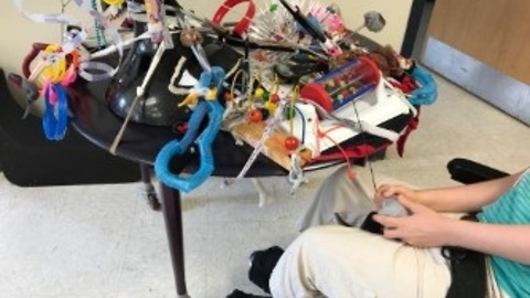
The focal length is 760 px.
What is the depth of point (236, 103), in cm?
209.0
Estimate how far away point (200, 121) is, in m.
2.012
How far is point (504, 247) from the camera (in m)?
1.878
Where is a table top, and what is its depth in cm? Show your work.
Position in the image: (157, 136)
Edges: (71, 123), (385, 142)
Apparent span = √((385 - 71)² + (142 - 123)²) = 315 px
True span ≈ 86.0 cm
Distance from the camera = focal length · true span / apparent span = 760 · 86.0 / 315 = 207.5 cm
